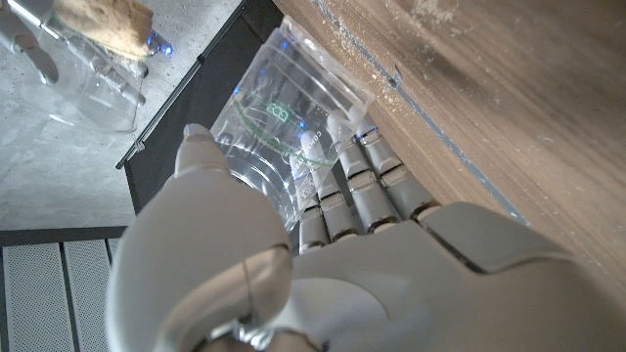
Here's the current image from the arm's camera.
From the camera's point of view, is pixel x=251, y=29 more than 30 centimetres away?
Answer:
yep
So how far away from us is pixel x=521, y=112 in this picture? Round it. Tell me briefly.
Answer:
In camera coordinates, pixel x=521, y=112 has a depth of 13 centimetres.
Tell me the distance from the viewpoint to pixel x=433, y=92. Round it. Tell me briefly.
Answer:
Pixel x=433, y=92 has a depth from the camera of 19 centimetres.
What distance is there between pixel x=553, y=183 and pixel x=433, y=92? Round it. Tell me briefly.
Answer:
Measured in 3D, the distance from pixel x=553, y=183 to pixel x=433, y=92 is 10 centimetres.
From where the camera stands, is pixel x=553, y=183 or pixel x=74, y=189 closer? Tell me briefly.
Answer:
Between pixel x=553, y=183 and pixel x=74, y=189, the one that comes first in depth is pixel x=553, y=183.
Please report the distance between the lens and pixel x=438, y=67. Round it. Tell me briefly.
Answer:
Looking through the camera, pixel x=438, y=67 is about 17 centimetres away.
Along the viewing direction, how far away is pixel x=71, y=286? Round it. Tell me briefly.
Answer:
The camera sees pixel x=71, y=286 at a depth of 110 centimetres.
